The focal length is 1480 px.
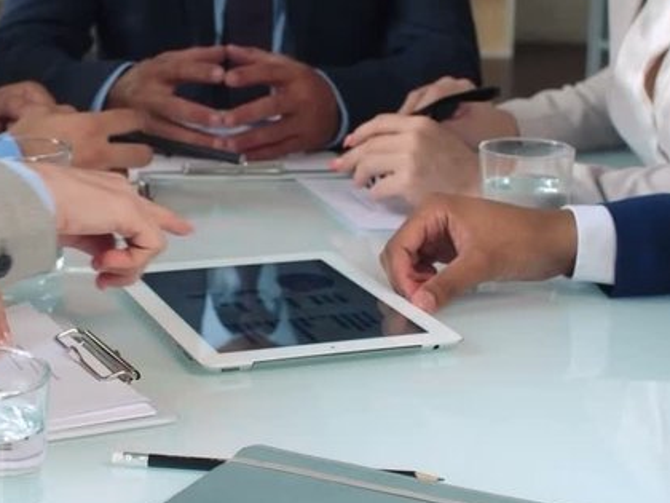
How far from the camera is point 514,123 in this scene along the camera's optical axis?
1925 millimetres

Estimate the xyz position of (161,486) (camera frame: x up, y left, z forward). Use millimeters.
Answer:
(-145, 107, 907)

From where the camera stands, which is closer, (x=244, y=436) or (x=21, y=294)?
(x=244, y=436)

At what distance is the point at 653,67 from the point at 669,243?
506 millimetres

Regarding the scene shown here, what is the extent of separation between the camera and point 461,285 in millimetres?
1326

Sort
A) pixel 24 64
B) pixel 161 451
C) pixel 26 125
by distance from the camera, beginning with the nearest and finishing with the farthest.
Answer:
pixel 161 451, pixel 26 125, pixel 24 64

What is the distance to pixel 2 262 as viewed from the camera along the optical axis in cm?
104

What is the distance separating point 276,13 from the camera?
2.23 metres

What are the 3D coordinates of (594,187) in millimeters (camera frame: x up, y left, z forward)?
(69, -280, 1615)

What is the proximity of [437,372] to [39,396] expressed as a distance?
15.9 inches

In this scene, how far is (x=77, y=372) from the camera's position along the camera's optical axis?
1.07m

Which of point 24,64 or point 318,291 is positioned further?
point 24,64

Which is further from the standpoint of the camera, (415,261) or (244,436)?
(415,261)

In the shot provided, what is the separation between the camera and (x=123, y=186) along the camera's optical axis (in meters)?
1.13

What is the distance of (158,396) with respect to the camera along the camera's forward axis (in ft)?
3.48

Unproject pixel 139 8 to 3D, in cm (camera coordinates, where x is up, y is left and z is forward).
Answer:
(36, 29, 219)

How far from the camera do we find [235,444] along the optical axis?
98cm

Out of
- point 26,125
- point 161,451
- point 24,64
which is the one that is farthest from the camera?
point 24,64

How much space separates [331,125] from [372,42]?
379 millimetres

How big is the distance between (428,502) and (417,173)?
0.83 m

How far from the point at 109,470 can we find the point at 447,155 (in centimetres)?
81

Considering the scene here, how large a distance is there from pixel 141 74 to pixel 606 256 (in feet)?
2.78

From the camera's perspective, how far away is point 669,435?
3.38 feet
